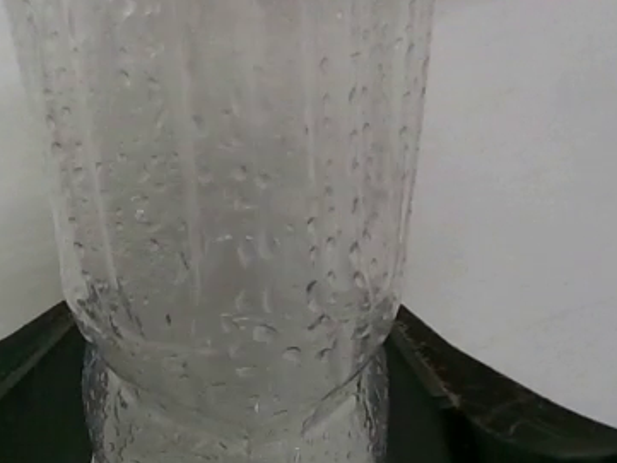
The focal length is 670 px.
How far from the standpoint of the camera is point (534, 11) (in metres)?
0.211

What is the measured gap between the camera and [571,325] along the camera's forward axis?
25.2cm

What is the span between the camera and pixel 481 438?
0.230 feet

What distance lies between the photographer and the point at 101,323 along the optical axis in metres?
0.127

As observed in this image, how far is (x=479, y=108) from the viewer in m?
0.216

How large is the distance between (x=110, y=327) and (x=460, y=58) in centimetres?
14.0

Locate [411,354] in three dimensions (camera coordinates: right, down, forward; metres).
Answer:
(0.015, 0.019, 0.103)

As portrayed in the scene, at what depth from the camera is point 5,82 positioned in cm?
17.8

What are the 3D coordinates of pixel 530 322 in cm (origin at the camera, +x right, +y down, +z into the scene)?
(7.9, 3.3, 24.7)

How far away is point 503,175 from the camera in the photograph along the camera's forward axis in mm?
226

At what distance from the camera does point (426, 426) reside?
0.284ft

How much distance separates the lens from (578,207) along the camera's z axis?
9.34 inches

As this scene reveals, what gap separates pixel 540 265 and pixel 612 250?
0.028 metres

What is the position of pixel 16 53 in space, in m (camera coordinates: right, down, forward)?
(-0.079, -0.048, 0.176)

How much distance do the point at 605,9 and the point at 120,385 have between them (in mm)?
187
